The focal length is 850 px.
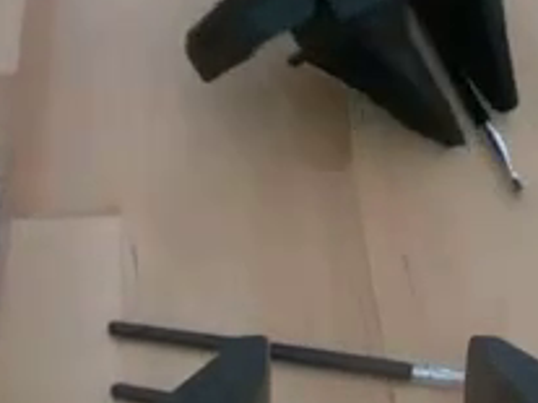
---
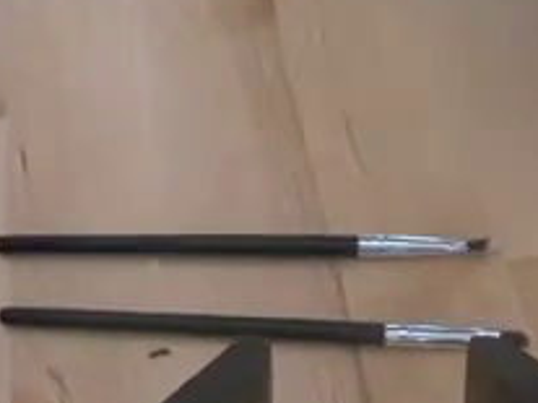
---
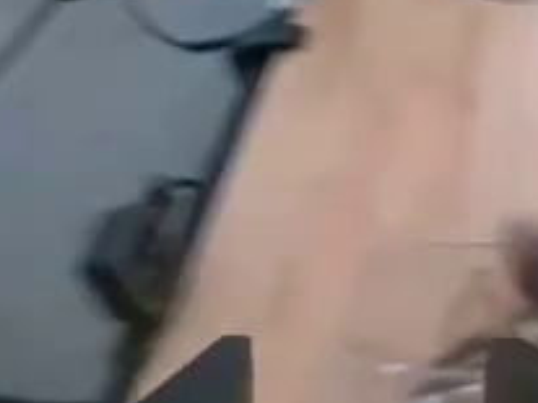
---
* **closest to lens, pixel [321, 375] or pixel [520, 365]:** Pixel [520, 365]
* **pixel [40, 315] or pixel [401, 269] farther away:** Pixel [40, 315]
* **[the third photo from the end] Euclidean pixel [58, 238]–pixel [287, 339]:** 9.4 cm
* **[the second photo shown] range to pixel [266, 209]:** 25.1 cm
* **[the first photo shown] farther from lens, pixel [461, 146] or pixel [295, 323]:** Pixel [461, 146]
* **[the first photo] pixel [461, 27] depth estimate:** 36.4 cm
